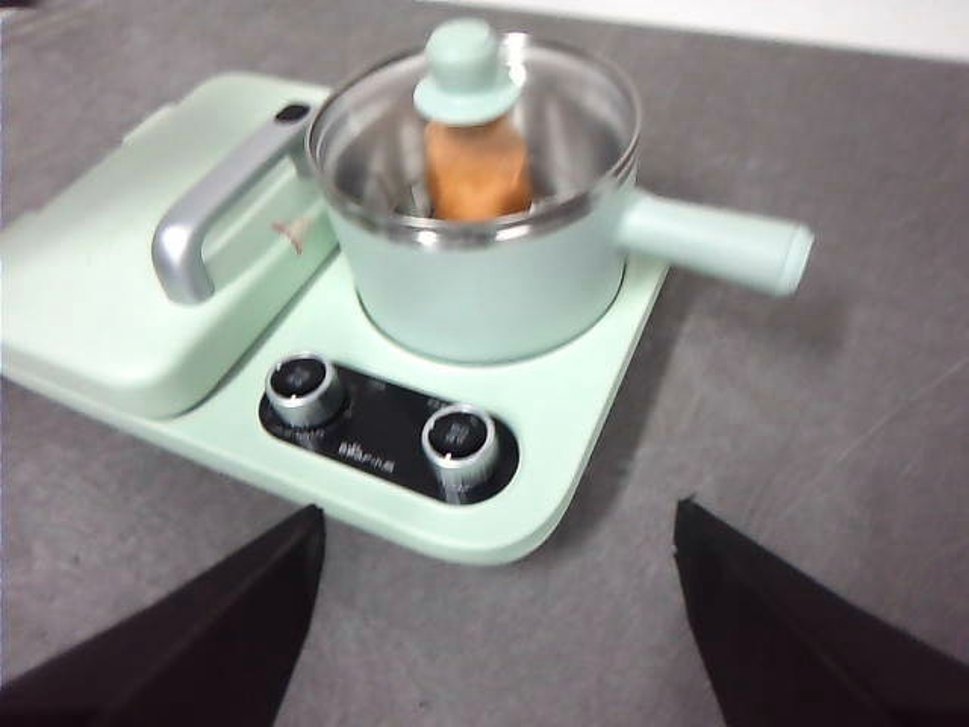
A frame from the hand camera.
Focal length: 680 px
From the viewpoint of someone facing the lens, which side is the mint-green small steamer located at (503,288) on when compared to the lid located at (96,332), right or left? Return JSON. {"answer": "left"}
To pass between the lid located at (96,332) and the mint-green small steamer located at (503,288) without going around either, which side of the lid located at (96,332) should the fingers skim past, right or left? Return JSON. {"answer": "right"}
